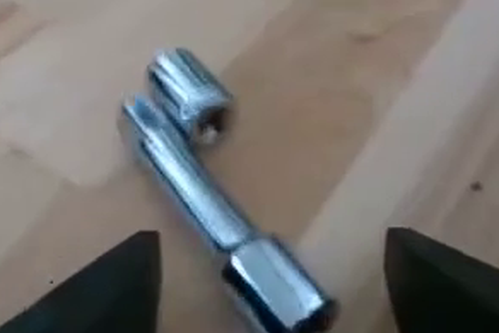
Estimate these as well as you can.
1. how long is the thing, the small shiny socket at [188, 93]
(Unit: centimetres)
2.5 centimetres
